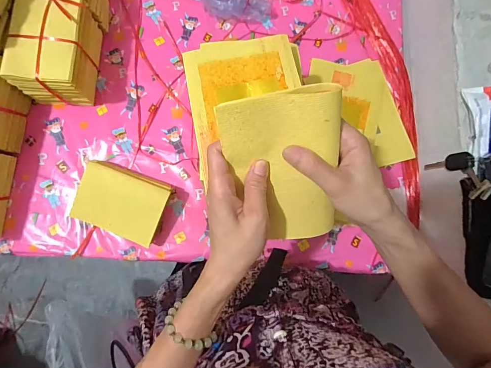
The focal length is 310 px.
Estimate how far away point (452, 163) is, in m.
0.558
